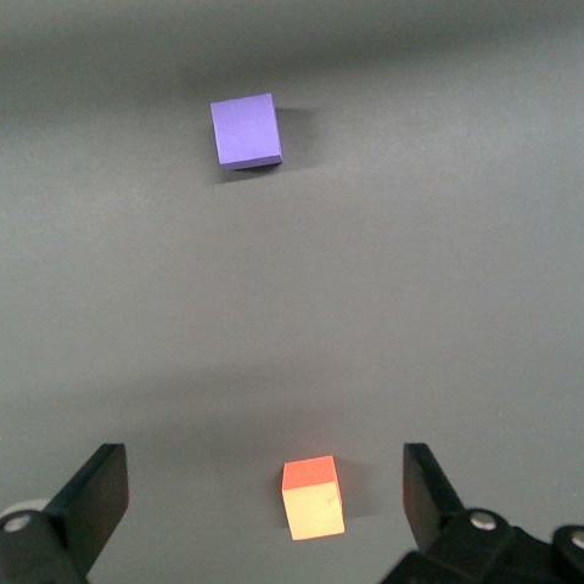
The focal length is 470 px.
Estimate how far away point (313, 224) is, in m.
0.531
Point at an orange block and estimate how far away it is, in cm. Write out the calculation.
Pixel: (312, 489)
Endpoints: (285, 502), (340, 493)
Span in the image = sqrt((340 - 285)^2 + (502 - 493)^2) = 56 px
True span ≈ 6.2 cm
Depth = focal length * true span / span in the image = 470 * 6.2 / 56 = 52.0 cm
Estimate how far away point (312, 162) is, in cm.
52.0
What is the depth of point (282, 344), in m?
0.554
